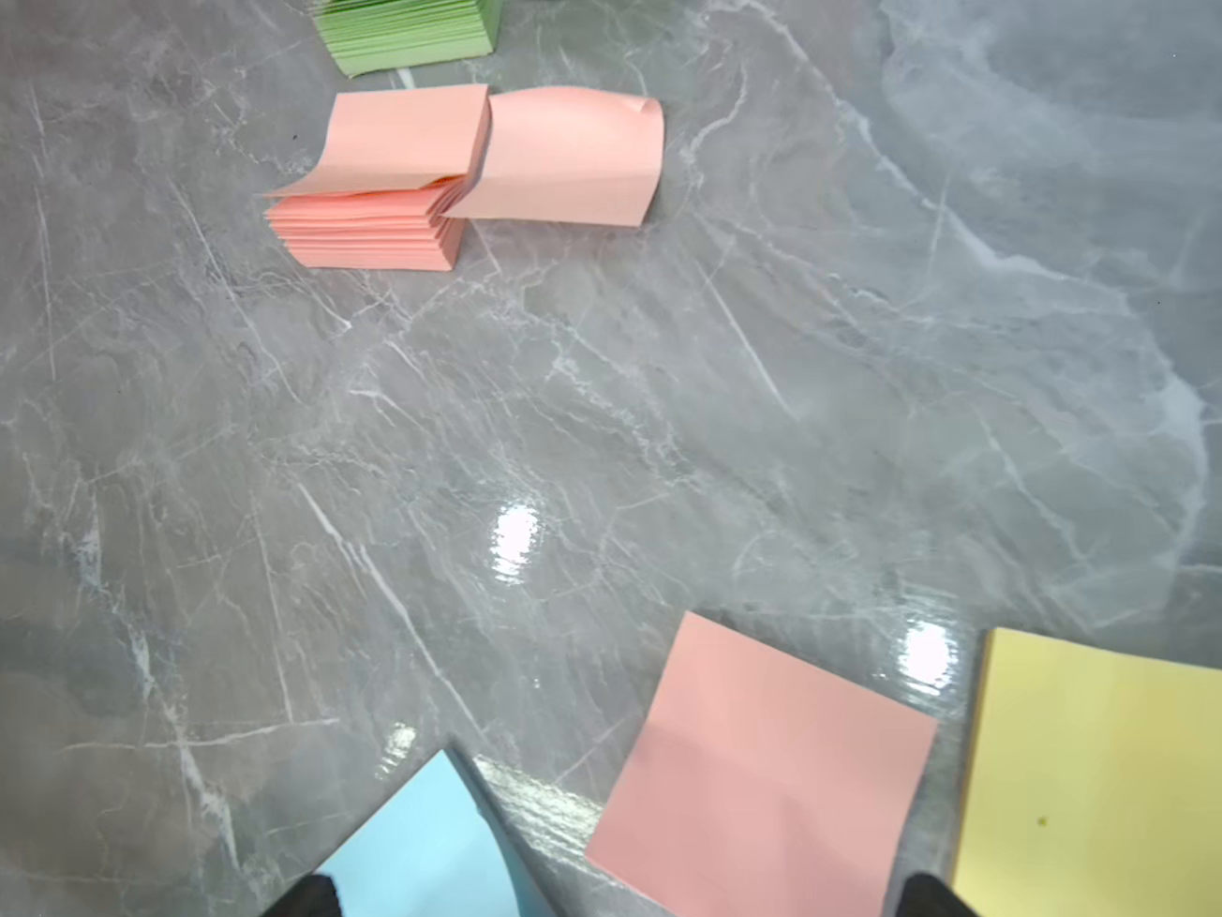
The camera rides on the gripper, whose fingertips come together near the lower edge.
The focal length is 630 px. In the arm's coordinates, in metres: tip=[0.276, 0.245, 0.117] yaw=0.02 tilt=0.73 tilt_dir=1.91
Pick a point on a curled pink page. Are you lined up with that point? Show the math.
Curled pink page: at (575, 154)
Going straight down, the gripper lands at: (707, 811)
Offset right in the picture ≈ -0.048 m
Offset up in the picture ≈ 0.226 m
Picture right, in the arm's axes = (cos(yaw), sin(yaw)) = (cos(0.02), sin(0.02)) = (1.000, 0.020)
Picture up, in the arm's axes = (-sin(yaw), cos(yaw)) = (-0.020, 1.000)
Move = offset right × picture right + offset up × picture up = -0.048 × (1.000, 0.020) + 0.226 × (-0.020, 1.000) = (-0.053, 0.225) m
Target = tip + move = (0.276, 0.245) + (-0.053, 0.225) = (0.223, 0.470) m
Length of the move = √((-0.053)² + 0.225²) = 0.231 m
Lined up (within 0.02 m)? 0.231 ≥ 0.02, so no
